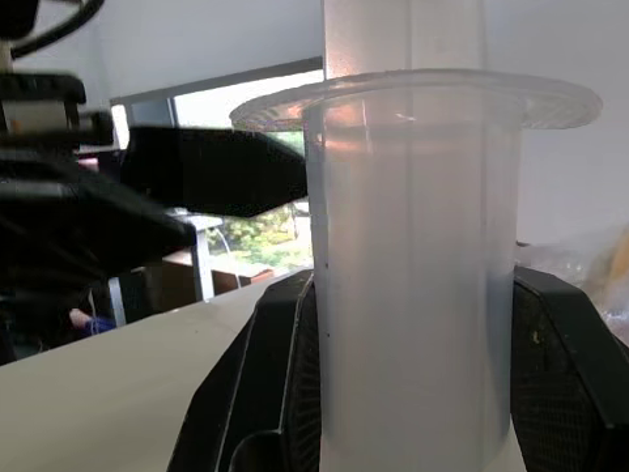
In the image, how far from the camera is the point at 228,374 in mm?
66

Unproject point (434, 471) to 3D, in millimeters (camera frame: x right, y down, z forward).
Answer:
(19, 37, 79)

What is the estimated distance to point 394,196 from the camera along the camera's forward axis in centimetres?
7.6

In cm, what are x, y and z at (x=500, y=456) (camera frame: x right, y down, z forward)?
(3.1, 3.6, 8.2)

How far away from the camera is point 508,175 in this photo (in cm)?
7.8

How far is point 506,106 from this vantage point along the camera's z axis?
0.076 m

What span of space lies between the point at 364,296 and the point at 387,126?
0.083 ft

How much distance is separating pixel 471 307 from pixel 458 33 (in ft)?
0.136

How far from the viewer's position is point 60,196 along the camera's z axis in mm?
90

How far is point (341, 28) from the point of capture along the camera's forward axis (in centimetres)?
8.3

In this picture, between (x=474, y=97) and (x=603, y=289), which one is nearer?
(x=474, y=97)

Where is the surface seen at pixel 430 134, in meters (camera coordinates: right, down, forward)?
(0.017, -0.015, 0.075)

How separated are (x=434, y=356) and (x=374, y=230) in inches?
0.83

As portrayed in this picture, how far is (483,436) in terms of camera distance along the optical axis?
0.079 metres

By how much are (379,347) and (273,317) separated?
1.7cm

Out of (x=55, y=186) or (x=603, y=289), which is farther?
(x=603, y=289)

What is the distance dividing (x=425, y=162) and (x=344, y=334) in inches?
1.14

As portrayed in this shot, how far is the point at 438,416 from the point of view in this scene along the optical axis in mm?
77

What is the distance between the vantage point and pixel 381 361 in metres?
0.078

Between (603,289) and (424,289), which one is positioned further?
(603,289)
